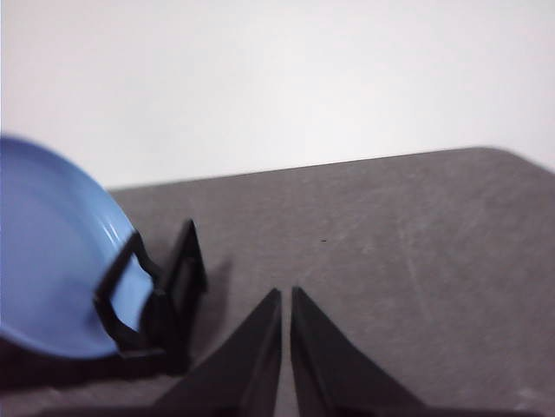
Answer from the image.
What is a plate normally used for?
A plate is normally used for serving and eating food.
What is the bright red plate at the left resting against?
The plate is blue, not red.
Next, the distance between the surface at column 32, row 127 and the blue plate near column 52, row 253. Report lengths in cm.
44.2cm
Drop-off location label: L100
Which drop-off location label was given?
The drop-off location label is L100.
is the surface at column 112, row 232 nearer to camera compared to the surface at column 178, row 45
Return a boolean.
True
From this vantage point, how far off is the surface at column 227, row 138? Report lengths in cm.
70.8cm
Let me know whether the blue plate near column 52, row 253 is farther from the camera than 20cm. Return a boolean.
True
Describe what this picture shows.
A blue plate stands upright in a black rack on a dark grey surface, with a plain pale background and dark gripper fingers at the bottom edge.
